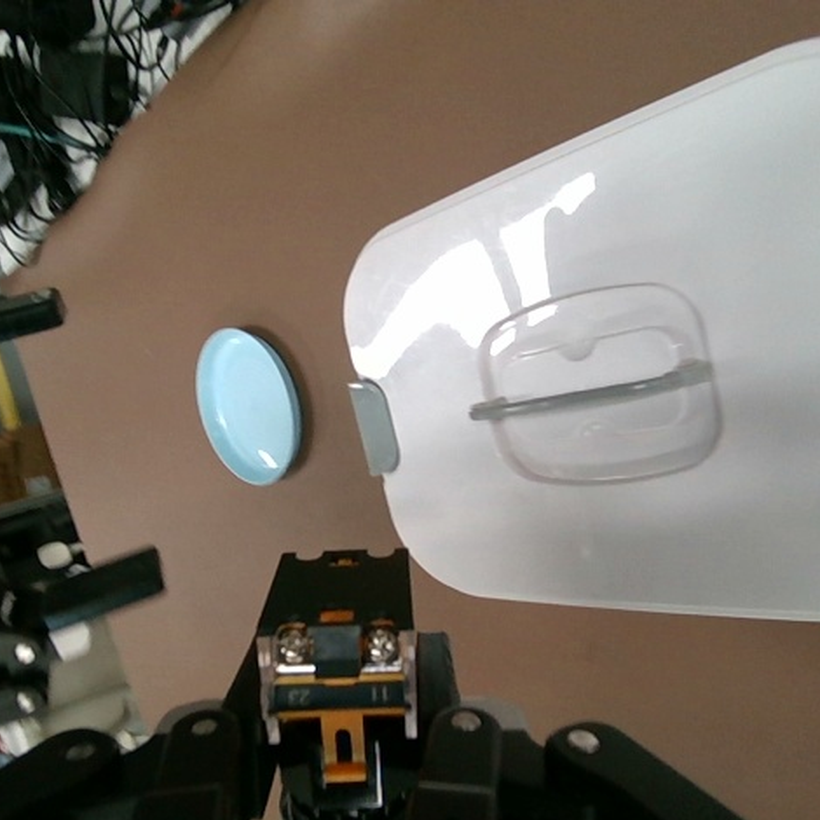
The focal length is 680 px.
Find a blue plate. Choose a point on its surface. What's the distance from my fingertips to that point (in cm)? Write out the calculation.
Where the fingertips would meet: at (350, 667), depth ≈ 16.4 cm
Blue plate: at (248, 409), depth ≈ 79.3 cm
Ahead = object depth - fingertip depth = 79.3 - 16.4 = 62.9 cm
Right of the fingertips ≈ -16.1 cm
Down from the fingertips ≈ -7.4 cm
Total distance = √(ahead² + right² + down²) = √(62.9² + (-16.1)² + (-7.4)²) = 65.3 cm
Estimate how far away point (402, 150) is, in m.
0.572
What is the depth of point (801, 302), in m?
0.271
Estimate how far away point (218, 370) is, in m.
0.810
